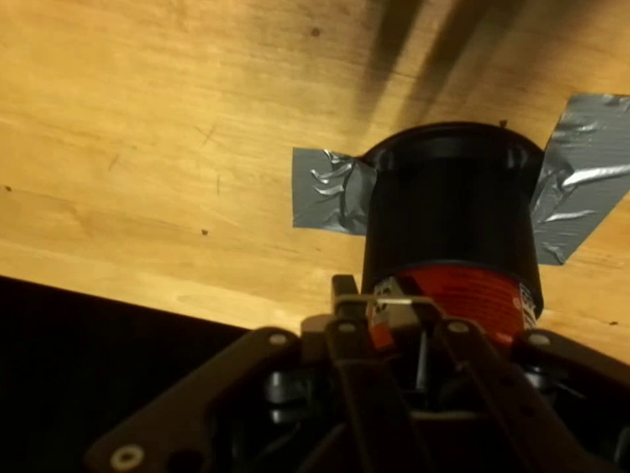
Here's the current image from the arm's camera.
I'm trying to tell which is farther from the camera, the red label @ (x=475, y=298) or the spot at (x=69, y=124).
The spot at (x=69, y=124).

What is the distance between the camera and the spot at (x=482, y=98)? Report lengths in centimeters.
20.9 centimeters.

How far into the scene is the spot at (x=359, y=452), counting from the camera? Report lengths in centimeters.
7.6 centimeters.

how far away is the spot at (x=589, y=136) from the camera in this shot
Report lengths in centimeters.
21.9 centimeters.

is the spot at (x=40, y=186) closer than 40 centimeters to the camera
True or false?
True.

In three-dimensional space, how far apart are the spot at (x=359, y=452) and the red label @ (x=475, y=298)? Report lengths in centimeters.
12.7 centimeters.

